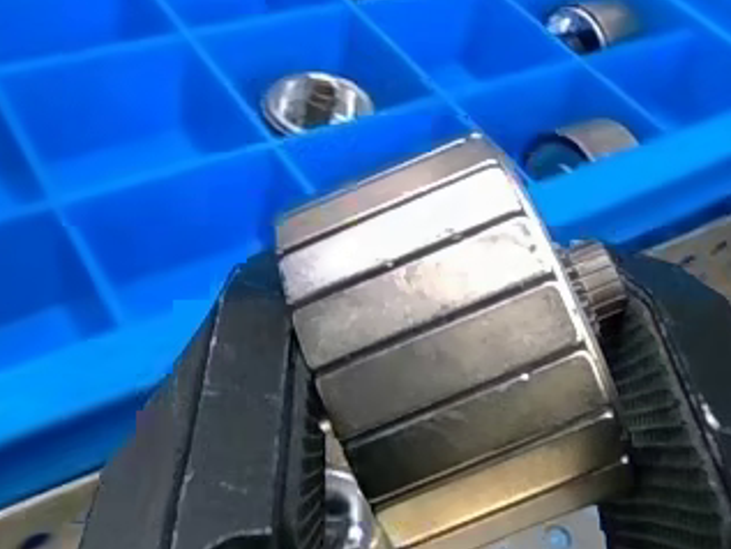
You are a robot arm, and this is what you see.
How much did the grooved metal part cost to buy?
I can't tell what it cost just from looking at it.
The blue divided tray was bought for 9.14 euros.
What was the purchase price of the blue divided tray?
9.14 euros
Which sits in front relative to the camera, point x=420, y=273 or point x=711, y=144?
point x=420, y=273
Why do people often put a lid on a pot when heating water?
A lid traps heat and steam, so the water boils sooner.
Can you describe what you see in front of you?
Two black gripper fingers are on either side of a shiny metal cylinder with grooves along its side. Behind it is a bright blue tray divided into compartments, a few of which contain smaller shiny metal pieces. Parts of a lighter surface show beneath the tray.
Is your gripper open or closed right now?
Partly open, around a metal part
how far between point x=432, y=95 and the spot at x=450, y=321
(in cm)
19.3
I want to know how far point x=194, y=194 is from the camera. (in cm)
22.0
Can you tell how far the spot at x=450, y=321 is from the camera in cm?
7.7
